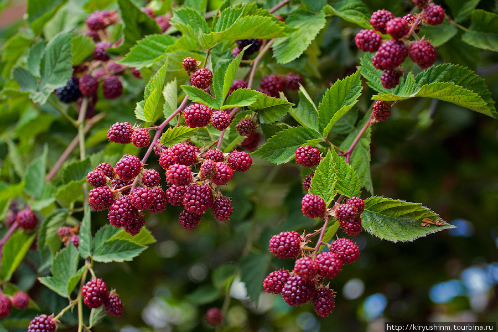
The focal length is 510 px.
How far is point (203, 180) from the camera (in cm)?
28.1
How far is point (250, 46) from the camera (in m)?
0.363
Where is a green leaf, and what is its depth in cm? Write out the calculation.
Position in the image: (398, 219)
Endpoints: (362, 214), (453, 227)
Span in the image = √((453 - 362)² + (227 - 214)²) = 92 px
True span ≈ 5.2 cm
Depth = focal length × true span / span in the image = 510 × 5.2 / 92 = 28.8 cm
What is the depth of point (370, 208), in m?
0.295
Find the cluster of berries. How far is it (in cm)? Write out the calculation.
Position in the image: (308, 270)
Endpoints: (263, 281), (359, 255)
Span in the image = √((359 - 263)² + (281 - 255)²) = 99 px
True span ≈ 5.3 cm
Depth = focal length × true span / span in the image = 510 × 5.3 / 99 = 27.3 cm
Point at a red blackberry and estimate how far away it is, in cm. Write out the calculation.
Position in the image: (390, 55)
Endpoints: (373, 65), (405, 46)
Span in the image = √((405 - 373)² + (65 - 46)²) = 37 px
True span ≈ 2.0 cm
Depth = focal length × true span / span in the image = 510 × 2.0 / 37 = 27.6 cm
